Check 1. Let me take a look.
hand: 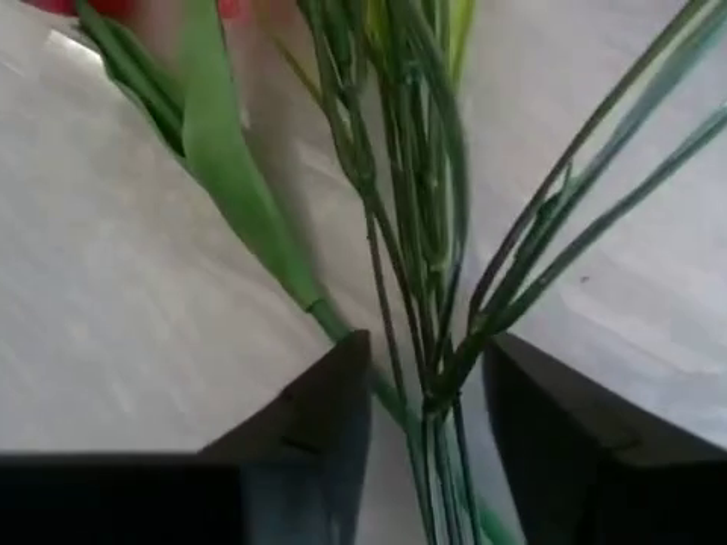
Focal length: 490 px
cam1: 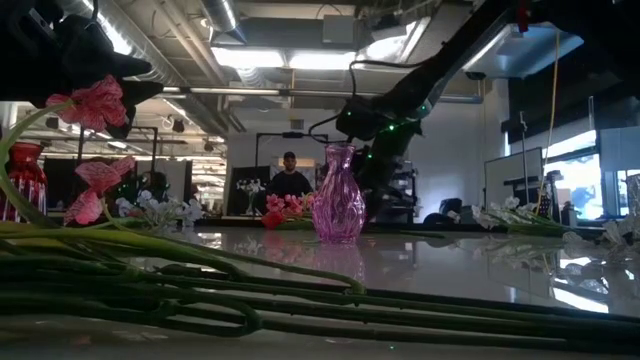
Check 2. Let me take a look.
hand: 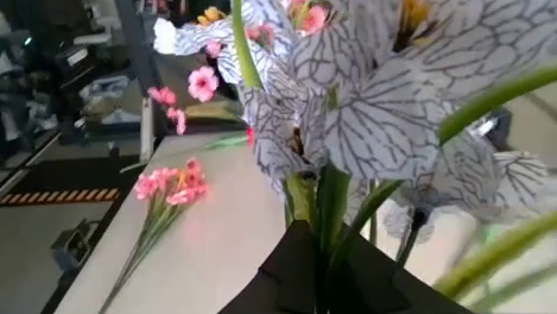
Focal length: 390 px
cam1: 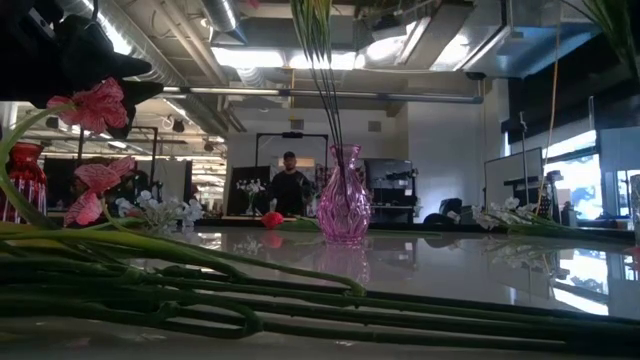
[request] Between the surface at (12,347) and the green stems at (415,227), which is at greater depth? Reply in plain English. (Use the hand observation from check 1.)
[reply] Of the surface at (12,347) and the green stems at (415,227), the more remote from the camera is the surface at (12,347).
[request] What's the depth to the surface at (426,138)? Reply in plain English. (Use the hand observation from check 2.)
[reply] The photo places the surface at (426,138) at a depth of 2.9 in.
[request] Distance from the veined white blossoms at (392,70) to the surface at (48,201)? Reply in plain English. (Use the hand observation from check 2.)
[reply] The vector from the surface at (48,201) to the veined white blossoms at (392,70) has a length of 103.3 in.
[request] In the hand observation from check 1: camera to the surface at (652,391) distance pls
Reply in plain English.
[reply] The surface at (652,391) appears at a camera distance of 4.0 in.
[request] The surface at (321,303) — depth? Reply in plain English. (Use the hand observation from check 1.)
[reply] Seen from the camera, the surface at (321,303) lies at a depth of 4.7 in.
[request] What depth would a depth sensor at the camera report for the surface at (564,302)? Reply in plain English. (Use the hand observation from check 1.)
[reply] From the lens, the surface at (564,302) is about 4.1 in away.
